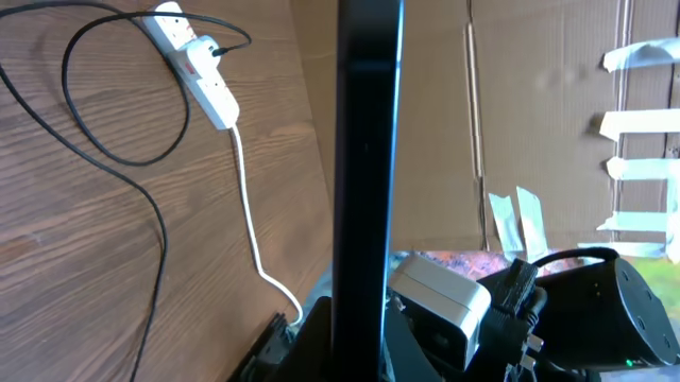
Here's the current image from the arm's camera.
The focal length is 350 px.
I need the actual distance from pixel column 274, row 124 to the white socket located at column 197, row 64, not the on-screen one.
Answer:
11.8 inches.
Compared with the phone located at column 366, row 159, is the white socket located at column 197, row 64 closer to the camera? Write 1 for yes and 0 for no.
Answer:
0
What's the length of the vector from the phone located at column 366, row 159 to pixel column 566, row 153?
Answer:
38.5 inches.
What's the camera-distance offset of pixel column 241, row 180 beyond pixel column 504, row 305?
Answer:
20.2 inches.
From the camera's viewpoint, is pixel column 566, row 153 closer in than pixel column 451, row 331? Write 1 for yes and 0 for no.
Answer:
0
At what distance from the camera does pixel column 204, row 280 appear?
Answer:
21.9 inches.
